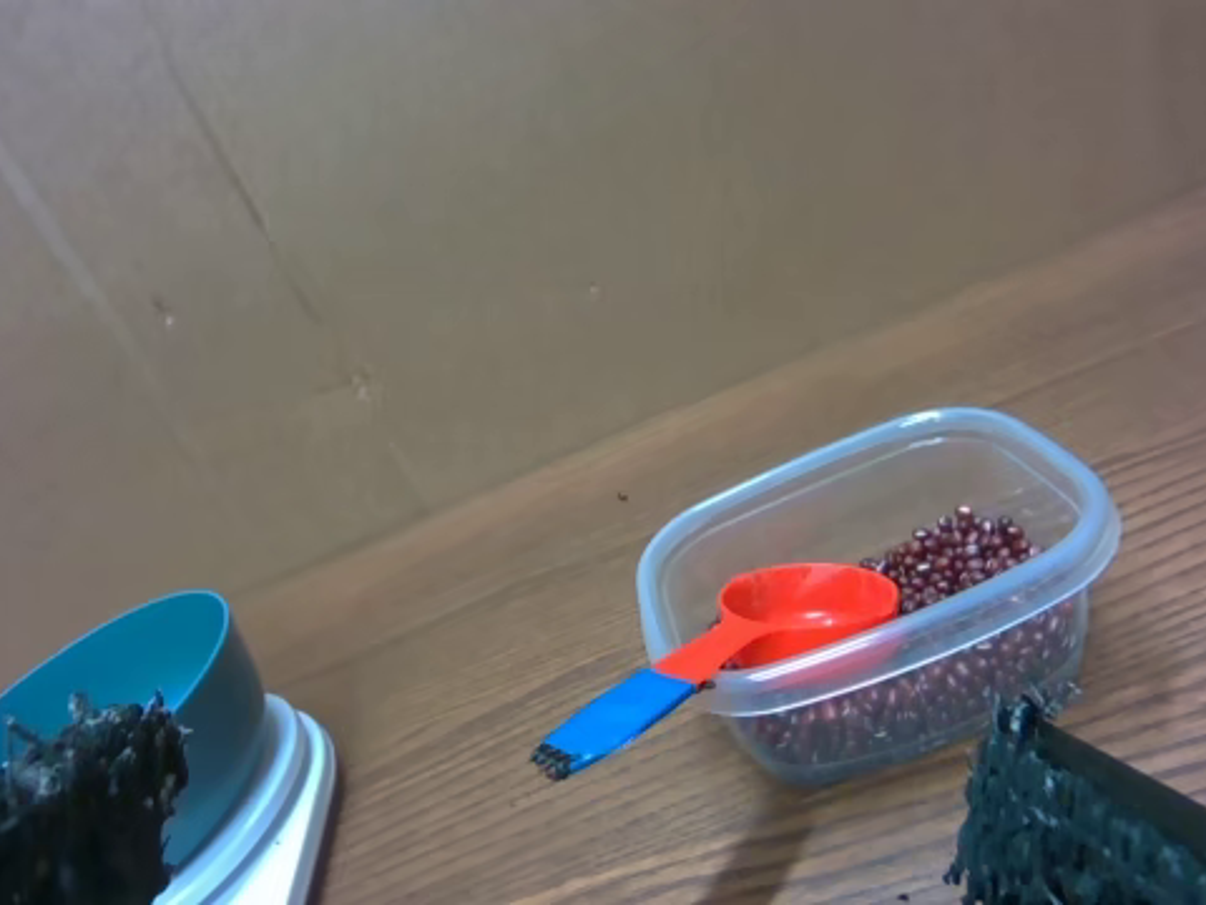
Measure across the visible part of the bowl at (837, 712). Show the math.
Physical size: about 12.1 cm
Opposite edges: (833, 447), (941, 744)
Apparent size = sqrt((941 - 833)^2 + (744 - 447)^2) = 316 px
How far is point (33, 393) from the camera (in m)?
0.605
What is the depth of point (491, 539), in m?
0.571
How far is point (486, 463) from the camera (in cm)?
64.1
